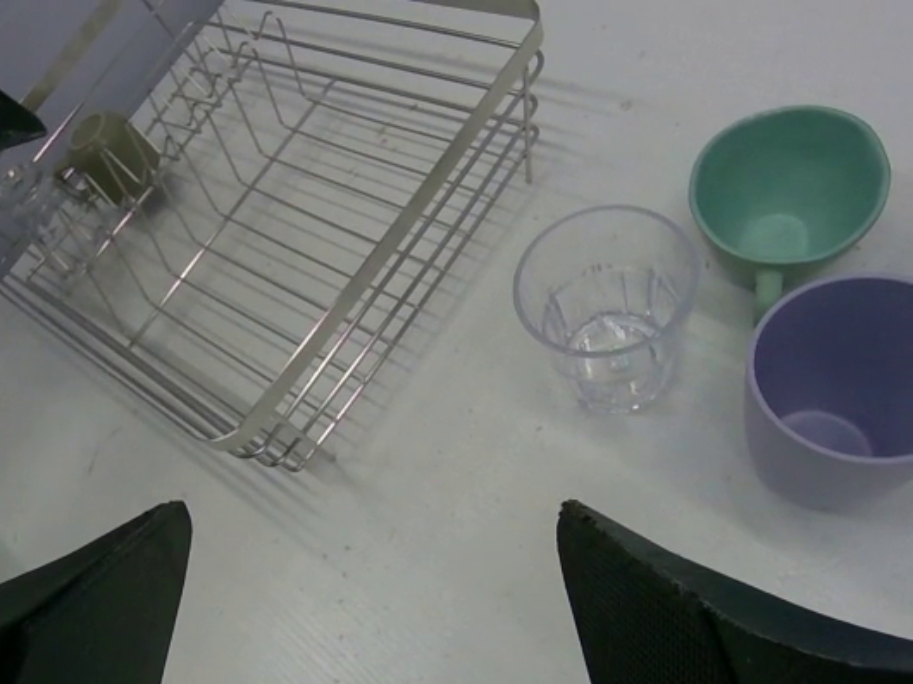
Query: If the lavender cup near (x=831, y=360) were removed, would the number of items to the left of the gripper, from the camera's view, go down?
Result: no
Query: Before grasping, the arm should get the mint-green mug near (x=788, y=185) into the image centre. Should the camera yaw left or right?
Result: right
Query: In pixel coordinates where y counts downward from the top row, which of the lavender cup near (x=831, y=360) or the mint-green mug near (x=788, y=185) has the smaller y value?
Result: the mint-green mug
